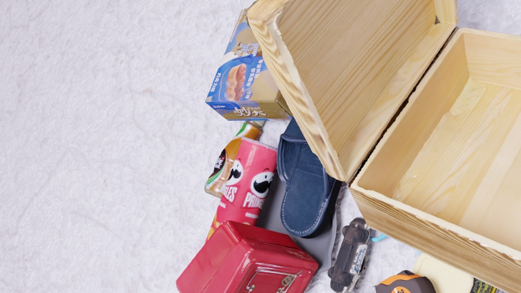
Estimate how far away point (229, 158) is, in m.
0.819
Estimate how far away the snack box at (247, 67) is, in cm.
83.5
